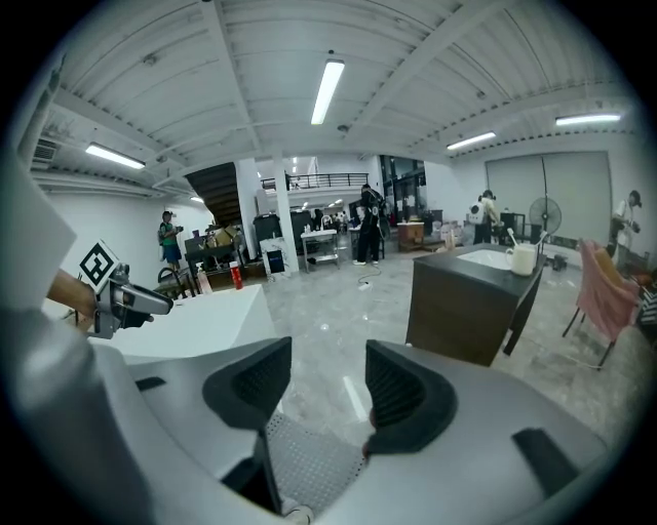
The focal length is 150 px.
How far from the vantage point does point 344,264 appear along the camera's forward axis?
3553 millimetres

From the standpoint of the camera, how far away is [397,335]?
1195mm

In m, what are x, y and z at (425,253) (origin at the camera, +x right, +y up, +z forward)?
(2.411, 0.269, 3.620)

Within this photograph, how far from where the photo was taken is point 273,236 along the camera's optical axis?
3063 mm

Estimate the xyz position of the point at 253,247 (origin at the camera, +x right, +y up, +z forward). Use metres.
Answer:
(-1.823, 0.385, 3.343)

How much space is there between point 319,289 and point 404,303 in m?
1.22

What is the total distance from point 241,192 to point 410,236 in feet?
14.02

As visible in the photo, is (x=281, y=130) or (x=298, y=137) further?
(x=298, y=137)

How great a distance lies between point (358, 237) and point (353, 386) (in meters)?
2.86

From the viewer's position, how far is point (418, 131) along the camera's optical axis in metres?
2.56

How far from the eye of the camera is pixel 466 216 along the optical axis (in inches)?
143.66

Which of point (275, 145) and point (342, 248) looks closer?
point (275, 145)

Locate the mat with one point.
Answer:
(303,462)

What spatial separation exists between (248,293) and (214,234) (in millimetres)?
3109

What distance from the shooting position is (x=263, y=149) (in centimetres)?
264.8

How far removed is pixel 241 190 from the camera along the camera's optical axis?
118.96 inches

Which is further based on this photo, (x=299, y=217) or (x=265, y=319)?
(x=299, y=217)

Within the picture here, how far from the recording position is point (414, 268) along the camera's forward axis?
696mm
